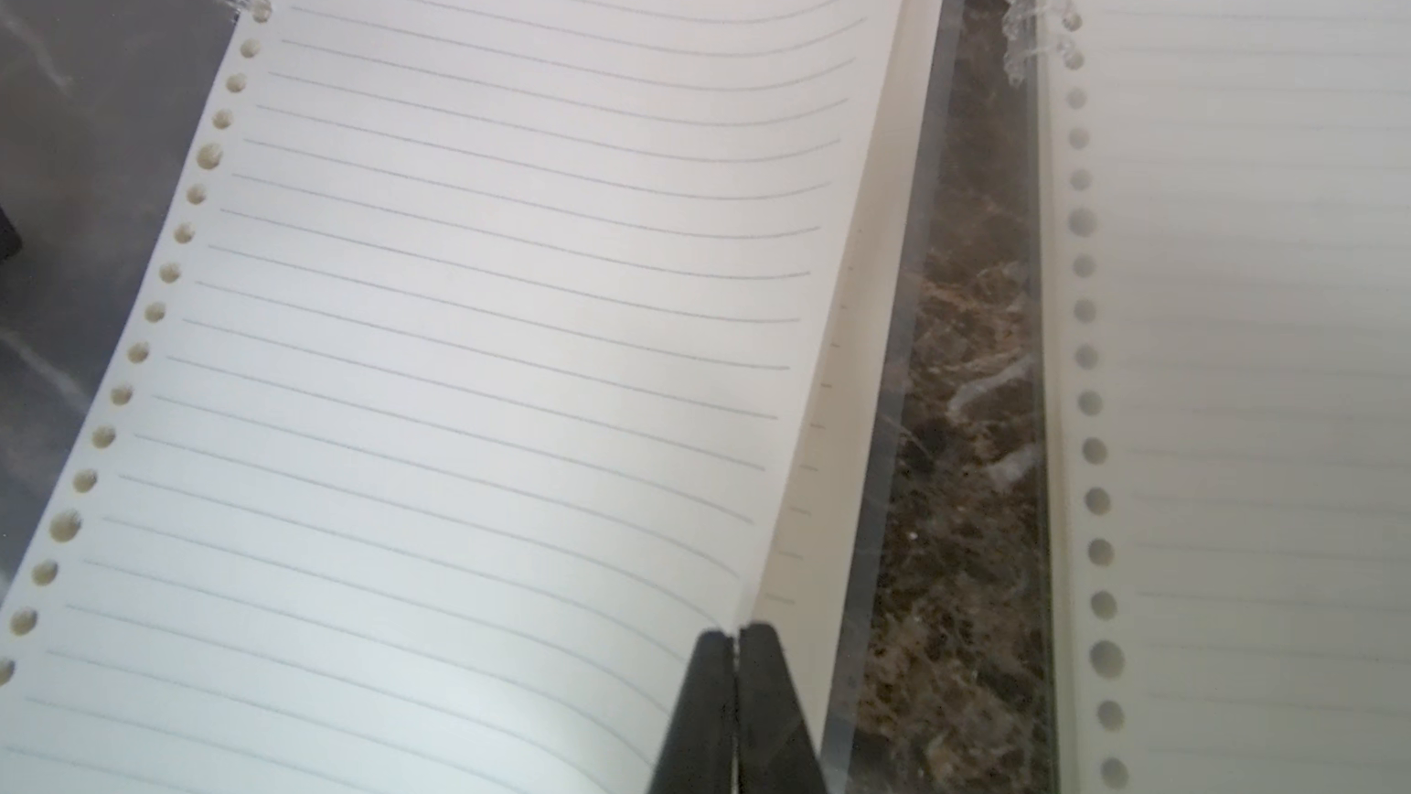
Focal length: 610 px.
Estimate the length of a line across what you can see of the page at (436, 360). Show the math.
Real span ≈ 16.7 cm
Endpoints: (157, 248), (780, 498)
Apparent span = sqrt((780 - 157)^2 + (498 - 248)^2) = 671 px
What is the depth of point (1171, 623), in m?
0.124
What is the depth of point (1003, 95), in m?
0.153
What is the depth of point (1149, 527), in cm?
12.7
